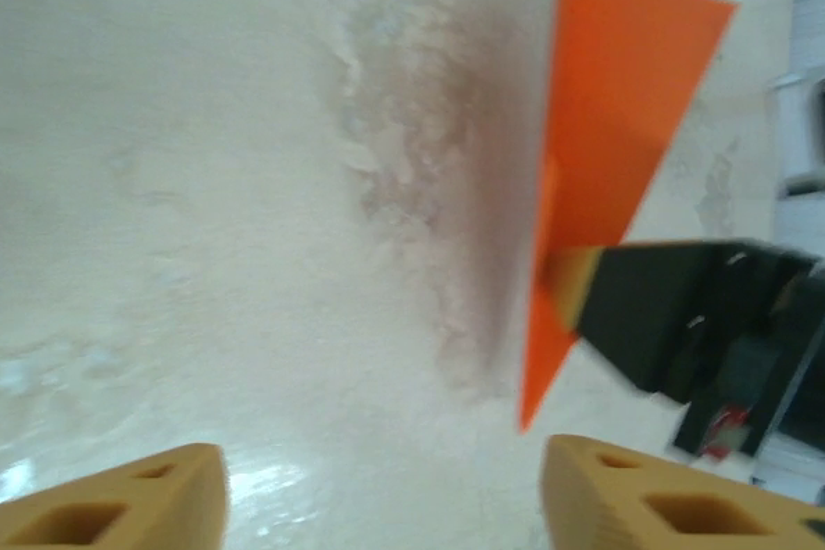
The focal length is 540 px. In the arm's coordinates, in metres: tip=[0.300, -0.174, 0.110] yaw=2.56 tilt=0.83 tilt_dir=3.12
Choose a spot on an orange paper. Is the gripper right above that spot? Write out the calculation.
Orange paper: pixel (635, 45)
Spot straight below the gripper: (167, 365)
Error right in the image ≈ 0.164 m
Error up in the image ≈ 0.117 m
Image right, in the arm's axes = (cos(yaw), sin(yaw)) = (cos(2.56), sin(2.56)) = (-0.836, 0.549)
Image up, in the arm's axes = (-sin(yaw), cos(yaw)) = (-0.549, -0.836)
Move = error right × image right + error up × image up = 0.164 × (-0.836, 0.549) + 0.117 × (-0.549, -0.836) = (-0.201, -0.008) m
Target = tip + move = (0.300, -0.174) + (-0.201, -0.008) = (0.099, -0.182) m
Distance to move = √((-0.201)² + (-0.008)²) = 0.201 m
Lined up (within 0.02 m)? 0.201 ≥ 0.02, so no
